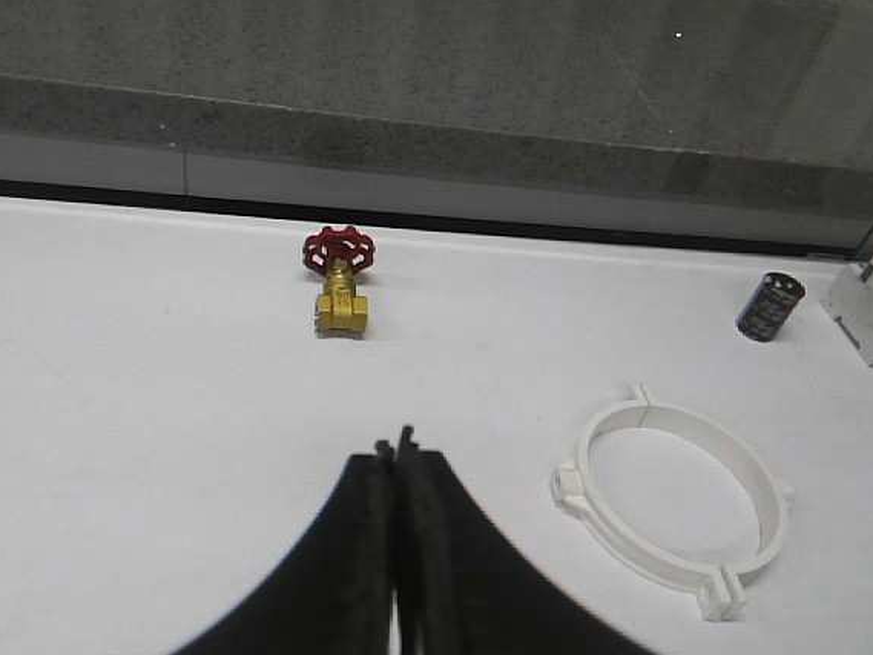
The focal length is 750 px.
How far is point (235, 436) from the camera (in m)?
0.437
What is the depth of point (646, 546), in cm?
40.4
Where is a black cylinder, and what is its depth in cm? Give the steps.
Location: (780, 293)
Opposite edges: (750, 338), (790, 276)
Size in the image = sqrt((790 - 750)^2 + (338 - 276)^2) = 74 px
Real size ≈ 5.4 cm
Depth = focal length * real size / size in the image = 750 * 5.4 / 74 = 54.7 cm
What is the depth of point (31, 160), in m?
0.557
